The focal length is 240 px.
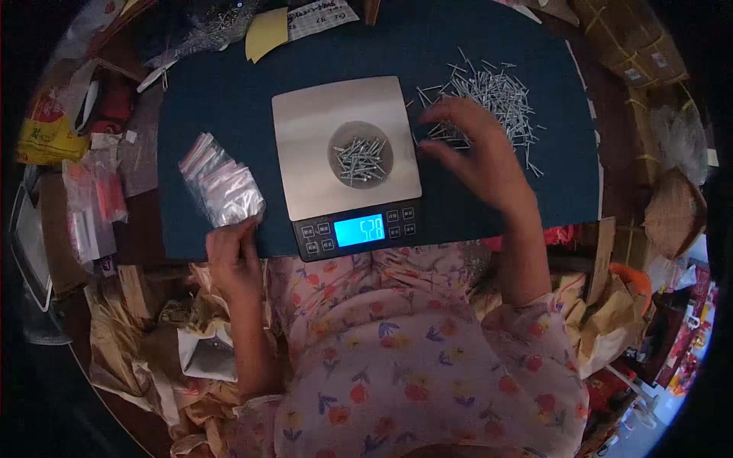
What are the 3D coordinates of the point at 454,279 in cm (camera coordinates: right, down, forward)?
(14.9, 8.8, 37.3)

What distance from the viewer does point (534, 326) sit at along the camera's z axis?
8.61 inches

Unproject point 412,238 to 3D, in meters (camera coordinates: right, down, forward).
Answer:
(0.060, 0.015, 0.303)

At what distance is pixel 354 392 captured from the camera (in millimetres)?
206

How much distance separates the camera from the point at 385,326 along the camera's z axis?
0.29 metres

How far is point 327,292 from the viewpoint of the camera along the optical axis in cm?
37.0

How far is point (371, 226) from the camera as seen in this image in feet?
0.96

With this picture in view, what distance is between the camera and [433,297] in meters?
0.35

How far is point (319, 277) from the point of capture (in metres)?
0.37

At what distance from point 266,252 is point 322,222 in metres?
0.10

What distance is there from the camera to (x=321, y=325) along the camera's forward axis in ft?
1.10

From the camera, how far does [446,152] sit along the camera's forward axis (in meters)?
0.21

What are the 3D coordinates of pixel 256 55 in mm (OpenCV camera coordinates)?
(-162, -252, 246)
